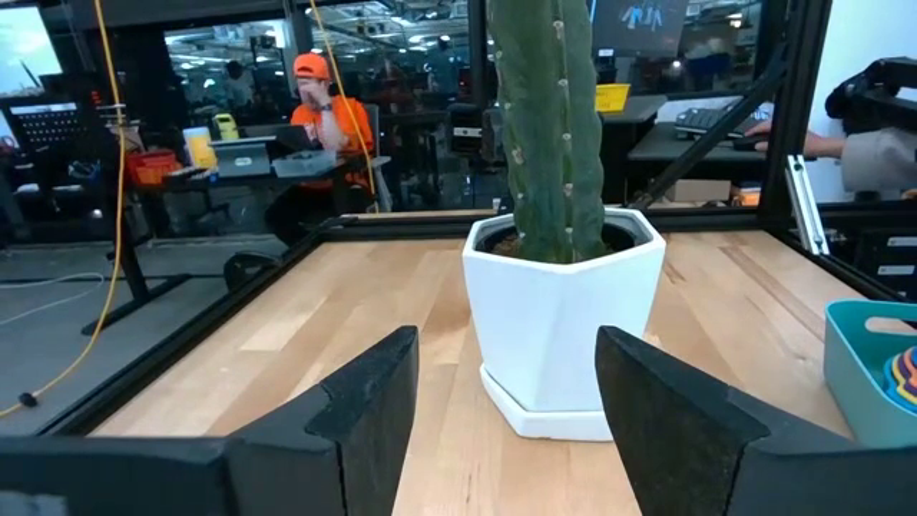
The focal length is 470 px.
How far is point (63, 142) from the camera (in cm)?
239.3
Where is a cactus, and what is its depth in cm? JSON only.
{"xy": [539, 27], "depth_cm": 27.0}
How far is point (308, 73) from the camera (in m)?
2.547
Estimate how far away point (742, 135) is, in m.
1.008
